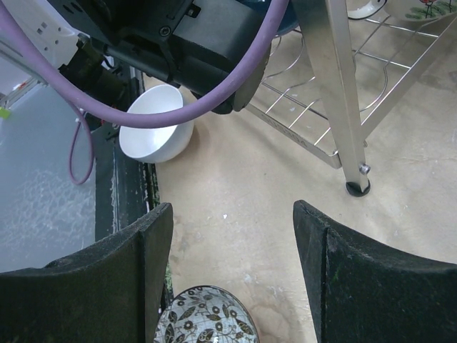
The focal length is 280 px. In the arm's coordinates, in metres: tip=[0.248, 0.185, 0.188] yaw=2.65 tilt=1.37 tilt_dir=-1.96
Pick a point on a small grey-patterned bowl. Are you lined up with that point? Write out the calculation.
Small grey-patterned bowl: at (205, 314)
Spot straight below the gripper: (312, 255)
Offset right in the image: about -0.118 m
Offset up in the image: about -0.055 m
Image right, in the arm's axes = (cos(yaw), sin(yaw)) = (cos(2.65), sin(2.65)) = (-0.882, 0.472)
Image up, in the arm's axes = (-sin(yaw), cos(yaw)) = (-0.472, -0.882)
Move = offset right * image right + offset up * image up = -0.118 * (-0.882, 0.472) + (-0.055) * (-0.472, -0.882) = (0.130, -0.007) m
Goal = tip + move = (0.248, 0.185) + (0.130, -0.007) = (0.378, 0.178) m
Distance to move = sqrt(0.130^2 + (-0.007)^2) = 0.130 m
Lined up (within 0.02 m)? 0.130 >= 0.02, so no
